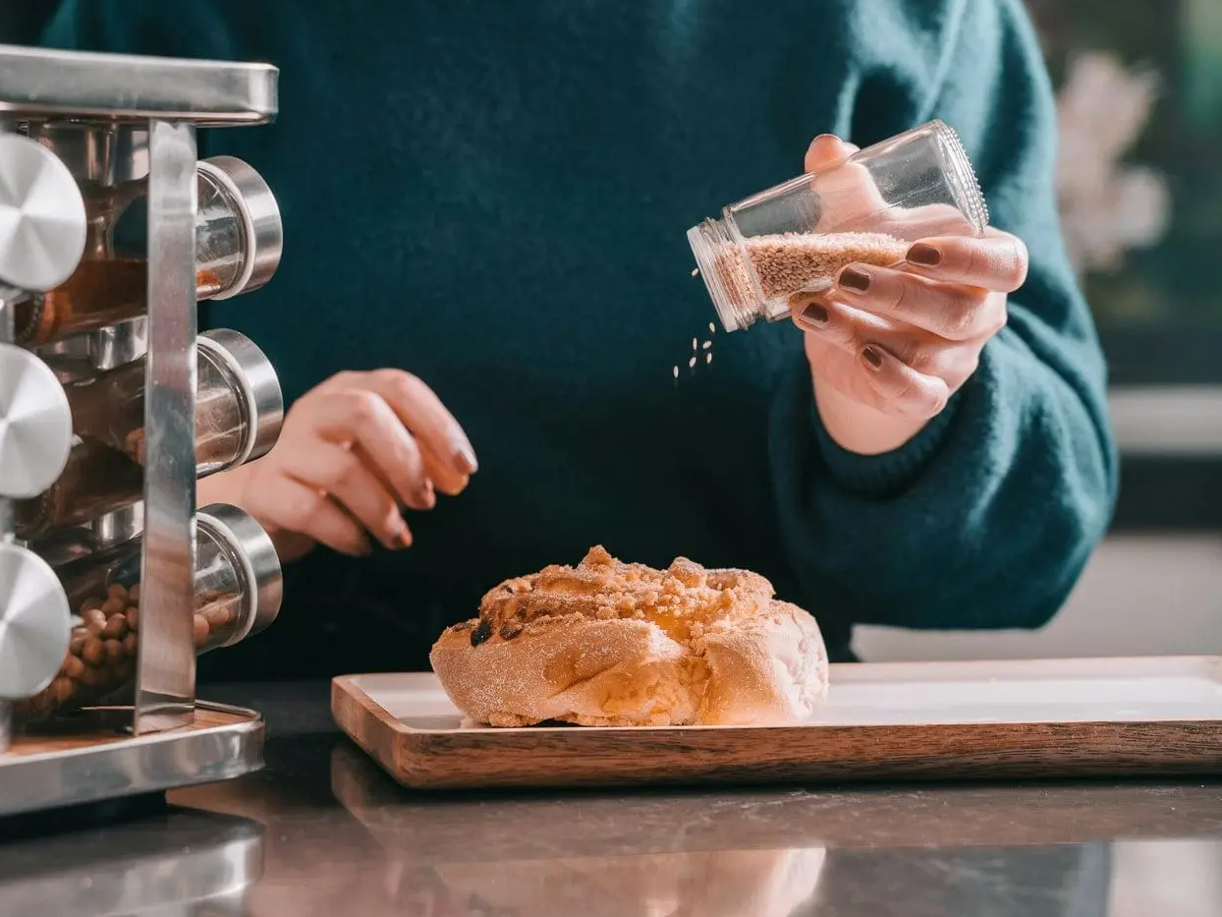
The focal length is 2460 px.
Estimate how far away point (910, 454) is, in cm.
91.5
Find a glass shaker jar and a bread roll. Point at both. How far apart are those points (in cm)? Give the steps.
Glass shaker jar: pixel (836, 224), depth: about 77.6 cm
Bread roll: pixel (636, 651), depth: about 73.3 cm
Difference in the image plane: about 14.6 cm
Depth difference = 77.6 - 73.3 = 4.3 cm
Total distance = sqrt(difference in the image plane^2 + depth difference^2) = sqrt(14.6^2 + 4.3^2) = 15.2 cm
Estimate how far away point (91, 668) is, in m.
0.666
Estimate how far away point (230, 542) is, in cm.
69.7
